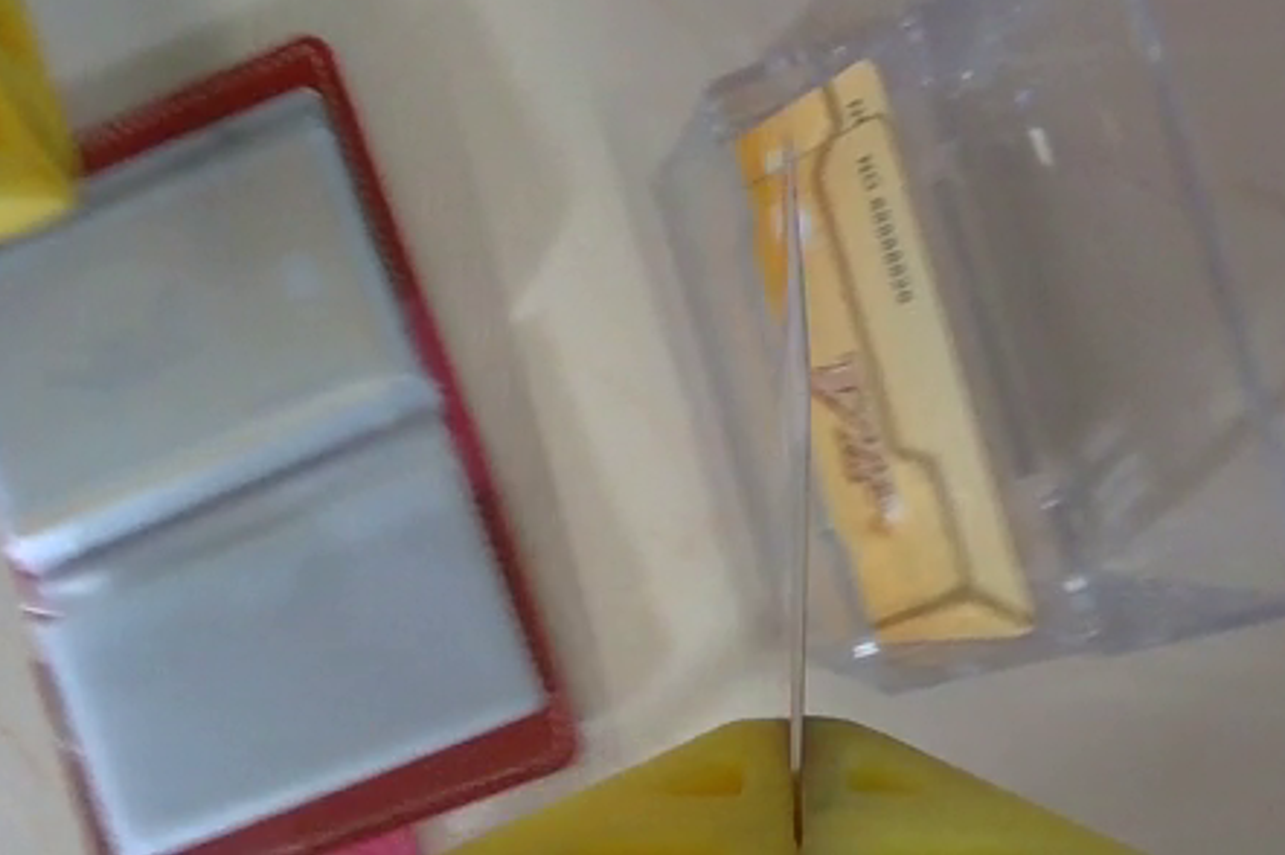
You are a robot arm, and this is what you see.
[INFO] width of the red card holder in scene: 9.8 cm
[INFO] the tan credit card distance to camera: 19.0 cm
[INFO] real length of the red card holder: 15.7 cm
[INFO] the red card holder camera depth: 22.9 cm
